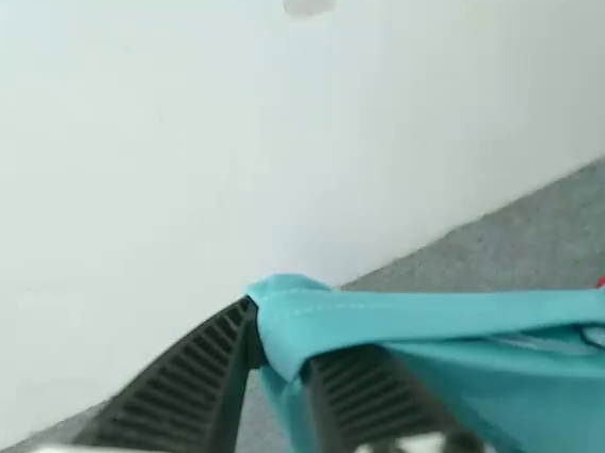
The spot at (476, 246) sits 643 mm from the camera.
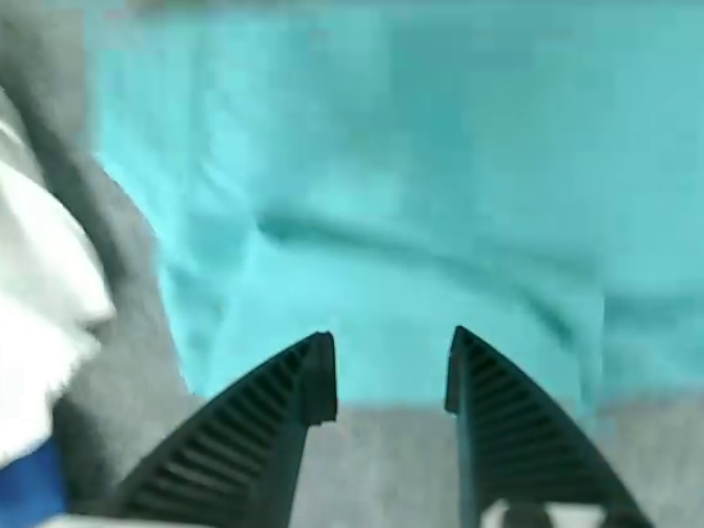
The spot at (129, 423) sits 218 mm from the camera.
